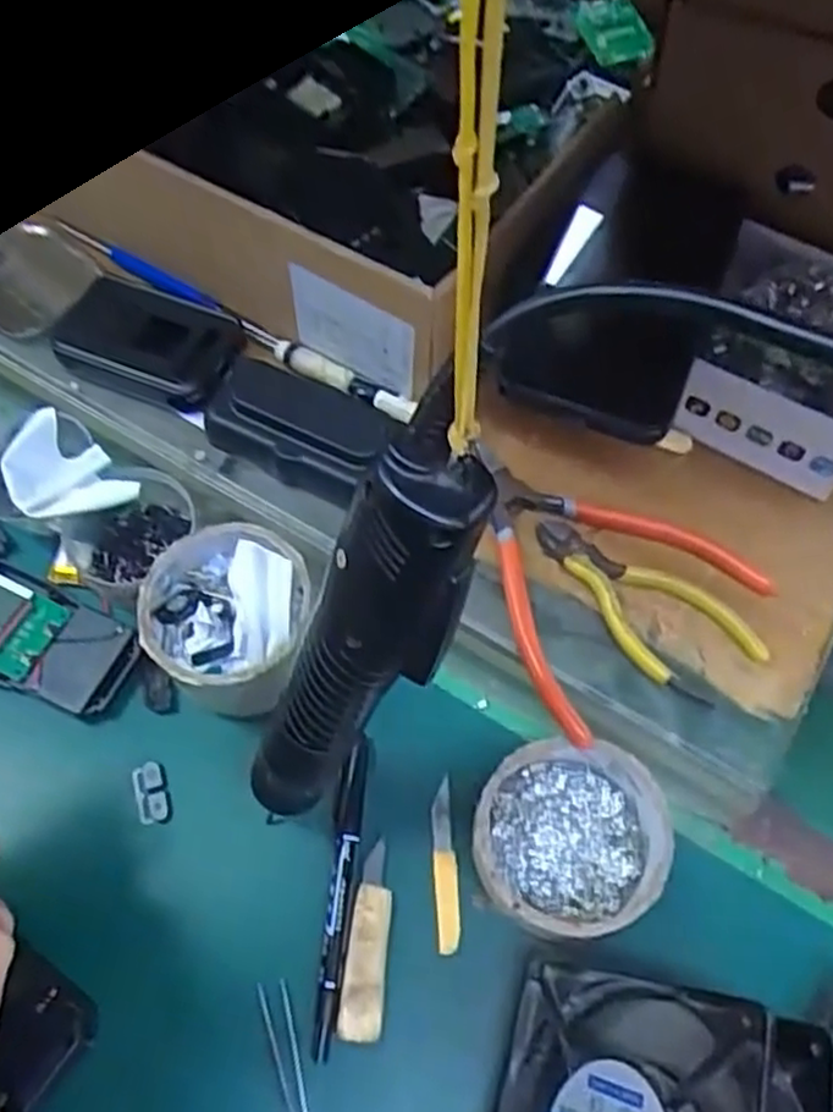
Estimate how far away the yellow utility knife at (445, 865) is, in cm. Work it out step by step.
Edge pixels: (440, 783), (450, 956)
Physical size parallel to the image plane ≈ 8.1 cm
Size in the image = √((450 - 440)² + (956 - 783)²) = 173 px
Focal length ≈ 860 px
Distance from the camera = focal length · physical size / size in the image = 860 · 8.1 / 173 = 40.3 cm
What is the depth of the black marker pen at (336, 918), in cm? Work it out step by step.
Edge pixels: (356, 740), (322, 1062)
Physical size parallel to the image plane ≈ 14.7 cm
Size in the image = √((356 - 322)² + (1062 - 740)²) = 324 px
Distance from the camera = focal length · physical size / size in the image = 860 · 14.7 / 324 = 39.0 cm
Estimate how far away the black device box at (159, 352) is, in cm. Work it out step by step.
Edge pixels: (60, 317), (224, 376)
Physical size parallel to the image plane ≈ 9.1 cm
Size in the image = √((224 - 60)² + (376 - 317)²) = 174 px
Distance from the camera = focal length · physical size / size in the image = 860 · 9.1 / 174 = 45.0 cm
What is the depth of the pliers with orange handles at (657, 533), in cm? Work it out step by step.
Edge pixels: (478, 445), (772, 592)
Physical size parallel to the image plane ≈ 15.6 cm
Size in the image = √((772 - 478)² + (592 - 445)²) = 329 px
Distance from the camera = focal length · physical size / size in the image = 860 · 15.6 / 329 = 40.8 cm
